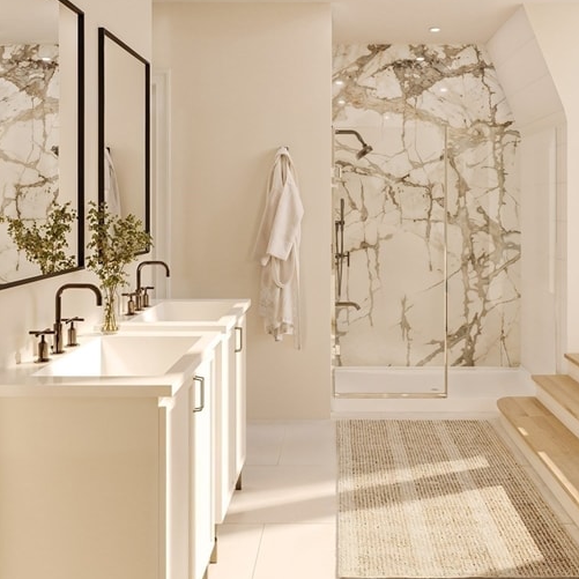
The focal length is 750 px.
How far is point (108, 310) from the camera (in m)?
2.664
